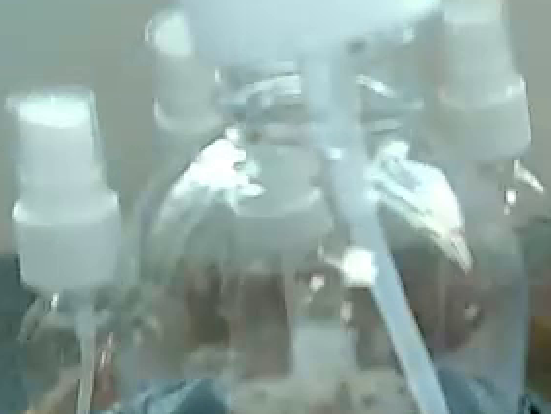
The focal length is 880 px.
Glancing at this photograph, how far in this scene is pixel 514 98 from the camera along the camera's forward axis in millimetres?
213

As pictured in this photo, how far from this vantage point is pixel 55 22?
37.8 centimetres

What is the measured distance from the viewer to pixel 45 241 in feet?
0.642

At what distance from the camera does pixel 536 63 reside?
34.8 cm

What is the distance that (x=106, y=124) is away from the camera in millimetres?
400

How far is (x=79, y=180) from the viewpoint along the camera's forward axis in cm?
19.0

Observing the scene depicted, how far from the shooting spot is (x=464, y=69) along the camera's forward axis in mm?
215
